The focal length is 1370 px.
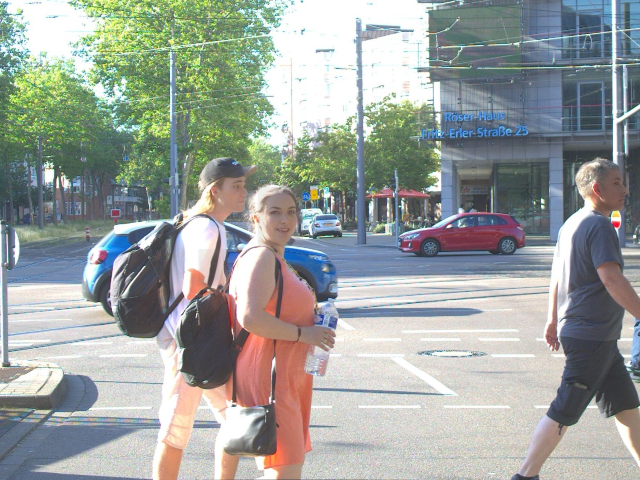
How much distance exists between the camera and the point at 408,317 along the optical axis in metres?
19.9

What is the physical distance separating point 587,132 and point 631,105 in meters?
3.56

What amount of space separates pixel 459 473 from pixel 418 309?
13908 mm

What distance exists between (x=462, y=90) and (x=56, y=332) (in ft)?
159

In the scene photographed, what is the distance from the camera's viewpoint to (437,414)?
10.6 metres

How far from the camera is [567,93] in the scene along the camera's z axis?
63293mm

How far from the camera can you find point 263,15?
78055 millimetres

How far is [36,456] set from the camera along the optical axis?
28.9 feet

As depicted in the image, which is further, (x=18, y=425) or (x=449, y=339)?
(x=449, y=339)

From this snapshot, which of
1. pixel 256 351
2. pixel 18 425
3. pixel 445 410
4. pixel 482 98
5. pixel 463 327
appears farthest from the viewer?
pixel 482 98

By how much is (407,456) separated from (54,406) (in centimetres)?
324

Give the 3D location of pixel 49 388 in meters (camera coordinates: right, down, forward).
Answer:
(-2.23, 1.22, 11.30)

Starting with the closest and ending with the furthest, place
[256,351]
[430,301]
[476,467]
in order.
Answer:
[256,351]
[476,467]
[430,301]

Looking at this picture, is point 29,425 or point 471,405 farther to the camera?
point 471,405

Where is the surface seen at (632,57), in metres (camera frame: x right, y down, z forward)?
(13.39, -7.81, 59.00)

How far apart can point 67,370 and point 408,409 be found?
3510 millimetres

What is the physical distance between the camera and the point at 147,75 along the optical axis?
69.4m

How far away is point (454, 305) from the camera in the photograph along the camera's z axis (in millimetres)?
22511

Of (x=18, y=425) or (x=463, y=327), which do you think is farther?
(x=463, y=327)

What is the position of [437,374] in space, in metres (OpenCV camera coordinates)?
(1.14, 1.30, 13.38)

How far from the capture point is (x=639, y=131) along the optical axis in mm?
58757

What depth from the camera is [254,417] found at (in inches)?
209

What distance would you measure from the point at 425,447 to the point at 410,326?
9.49 meters
